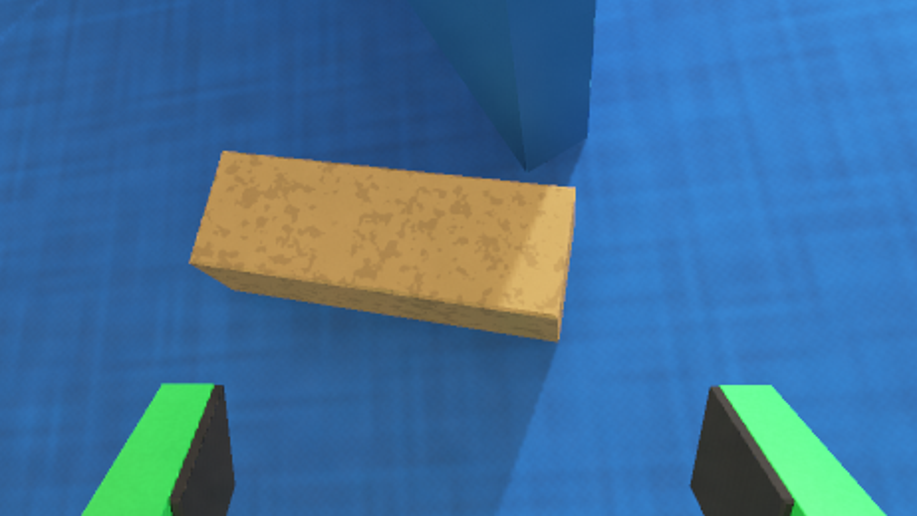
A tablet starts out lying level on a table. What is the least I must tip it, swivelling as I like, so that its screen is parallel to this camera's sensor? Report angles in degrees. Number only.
19
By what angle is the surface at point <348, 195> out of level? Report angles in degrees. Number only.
0
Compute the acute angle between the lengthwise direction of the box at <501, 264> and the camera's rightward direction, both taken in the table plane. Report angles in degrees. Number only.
10
